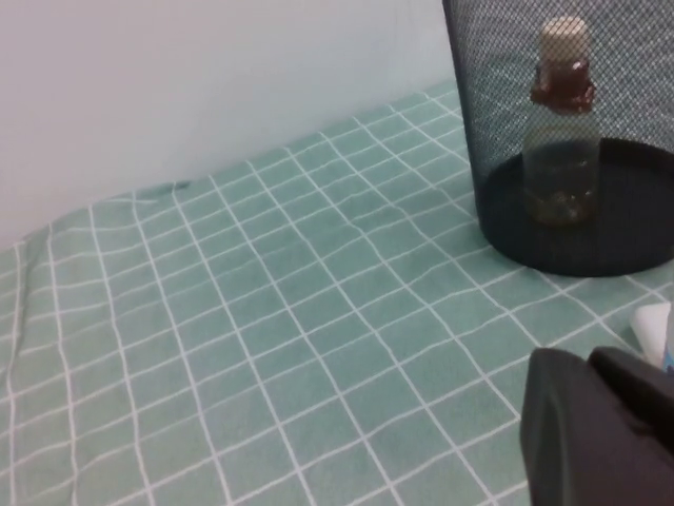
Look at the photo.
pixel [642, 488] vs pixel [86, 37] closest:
pixel [642, 488]
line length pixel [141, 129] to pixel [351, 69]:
25.1 cm
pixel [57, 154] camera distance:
68.1 cm
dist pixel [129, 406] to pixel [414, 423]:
22.3 cm
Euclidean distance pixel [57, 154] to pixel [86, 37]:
12.9 cm
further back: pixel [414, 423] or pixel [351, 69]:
pixel [351, 69]
